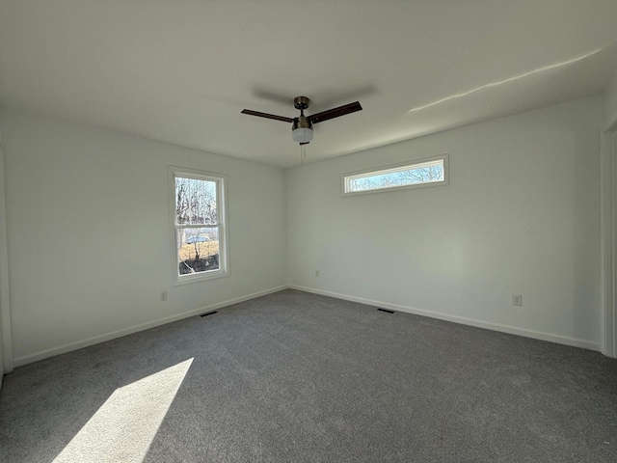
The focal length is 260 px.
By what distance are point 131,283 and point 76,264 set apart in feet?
1.99

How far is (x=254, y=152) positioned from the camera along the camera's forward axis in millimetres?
4219

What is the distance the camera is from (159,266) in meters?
3.58

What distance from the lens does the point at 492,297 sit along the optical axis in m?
3.15

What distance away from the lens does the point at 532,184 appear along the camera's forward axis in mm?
2879

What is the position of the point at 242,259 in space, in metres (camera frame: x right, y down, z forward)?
(-1.19, 0.51, 4.62)

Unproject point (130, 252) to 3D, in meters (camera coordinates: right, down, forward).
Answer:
(-2.31, 0.27, 3.31)

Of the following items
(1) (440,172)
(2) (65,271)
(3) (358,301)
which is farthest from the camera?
(3) (358,301)

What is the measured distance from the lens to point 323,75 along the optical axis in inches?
83.3

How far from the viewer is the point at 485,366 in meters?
2.35

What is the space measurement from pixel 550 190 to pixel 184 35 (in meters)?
3.72

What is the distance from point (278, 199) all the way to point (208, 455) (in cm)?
427

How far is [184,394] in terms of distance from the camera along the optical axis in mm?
2035

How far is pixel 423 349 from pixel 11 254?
428 cm

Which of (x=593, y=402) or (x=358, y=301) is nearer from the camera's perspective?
(x=593, y=402)

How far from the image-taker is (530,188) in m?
2.89

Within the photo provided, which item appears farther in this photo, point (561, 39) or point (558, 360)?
point (558, 360)

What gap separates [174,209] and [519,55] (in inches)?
162

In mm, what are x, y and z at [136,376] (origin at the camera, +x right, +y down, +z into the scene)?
(-1550, 1307, 2301)

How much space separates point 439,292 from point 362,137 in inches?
95.3

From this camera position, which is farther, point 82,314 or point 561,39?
point 82,314

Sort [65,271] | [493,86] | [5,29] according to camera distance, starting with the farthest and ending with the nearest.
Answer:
[65,271] → [493,86] → [5,29]

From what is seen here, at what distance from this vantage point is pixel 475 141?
10.5ft
